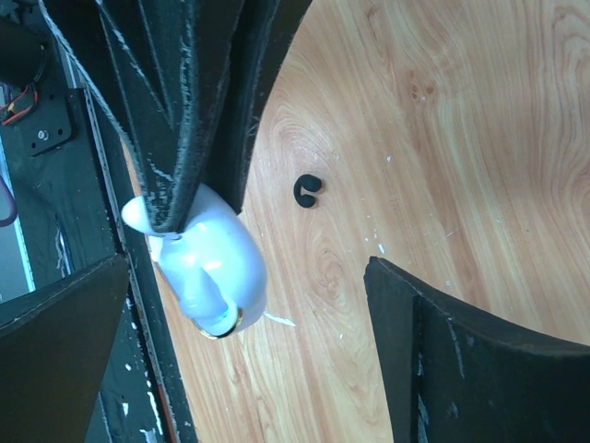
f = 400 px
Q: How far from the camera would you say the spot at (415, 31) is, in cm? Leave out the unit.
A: 30.9
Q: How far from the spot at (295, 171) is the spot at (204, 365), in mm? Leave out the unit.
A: 198
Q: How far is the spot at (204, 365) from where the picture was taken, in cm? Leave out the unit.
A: 36.3
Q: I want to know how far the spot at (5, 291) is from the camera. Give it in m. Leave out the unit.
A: 0.426
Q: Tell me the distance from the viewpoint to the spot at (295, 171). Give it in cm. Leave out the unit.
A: 33.6
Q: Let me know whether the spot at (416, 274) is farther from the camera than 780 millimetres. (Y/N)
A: N
